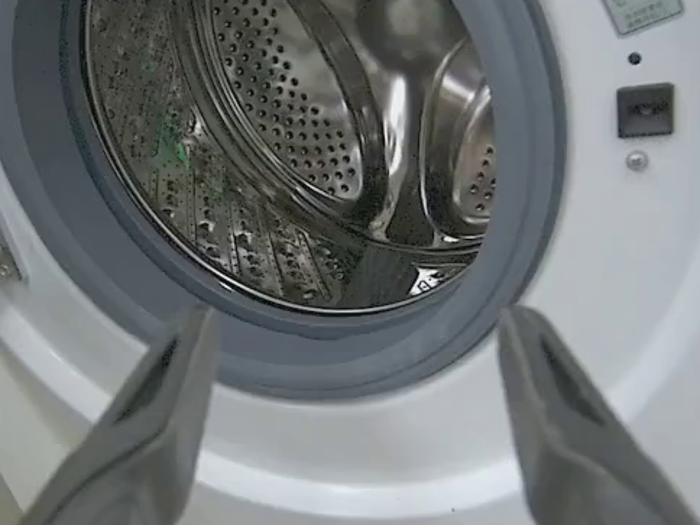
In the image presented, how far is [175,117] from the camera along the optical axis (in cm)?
72.3

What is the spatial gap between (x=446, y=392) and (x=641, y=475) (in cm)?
33.2

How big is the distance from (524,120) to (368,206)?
490mm

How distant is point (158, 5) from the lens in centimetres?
72.1

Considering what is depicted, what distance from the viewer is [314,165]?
30.90 inches

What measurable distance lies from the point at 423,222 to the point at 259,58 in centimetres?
24.7

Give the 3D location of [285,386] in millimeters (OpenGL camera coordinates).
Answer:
(-41, -79, -449)

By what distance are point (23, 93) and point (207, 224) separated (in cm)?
28.0

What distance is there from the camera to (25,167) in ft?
1.45

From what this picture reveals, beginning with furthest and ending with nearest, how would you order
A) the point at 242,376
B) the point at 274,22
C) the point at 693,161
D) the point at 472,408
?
the point at 274,22
the point at 242,376
the point at 472,408
the point at 693,161

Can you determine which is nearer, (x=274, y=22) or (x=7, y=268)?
(x=7, y=268)

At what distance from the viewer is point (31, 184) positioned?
1.465 ft

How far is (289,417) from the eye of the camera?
46.2 centimetres

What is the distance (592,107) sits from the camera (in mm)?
307

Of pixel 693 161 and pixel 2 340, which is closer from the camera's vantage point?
pixel 693 161

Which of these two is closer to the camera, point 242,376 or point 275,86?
point 242,376

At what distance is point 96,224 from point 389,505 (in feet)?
0.89

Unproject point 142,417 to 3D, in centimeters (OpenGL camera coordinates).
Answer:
(-2.6, -1.9, -8.8)

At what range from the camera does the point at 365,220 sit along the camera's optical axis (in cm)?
80.7

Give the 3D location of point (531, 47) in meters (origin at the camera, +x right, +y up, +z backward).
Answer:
(0.076, 0.091, -0.303)

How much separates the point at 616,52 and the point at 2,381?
471mm

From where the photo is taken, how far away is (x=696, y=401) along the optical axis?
33.5 cm

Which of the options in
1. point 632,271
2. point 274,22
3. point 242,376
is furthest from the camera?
point 274,22
